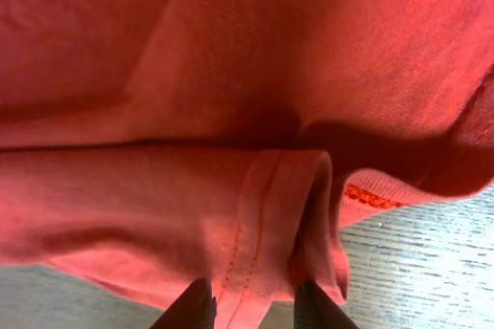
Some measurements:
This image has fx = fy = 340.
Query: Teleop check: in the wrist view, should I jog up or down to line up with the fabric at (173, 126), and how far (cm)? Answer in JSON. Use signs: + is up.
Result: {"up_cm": 4.3}
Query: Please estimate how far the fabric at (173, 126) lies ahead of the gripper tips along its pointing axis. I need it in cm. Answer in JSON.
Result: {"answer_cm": 2.1}
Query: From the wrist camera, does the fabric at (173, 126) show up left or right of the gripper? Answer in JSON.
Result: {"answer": "left"}
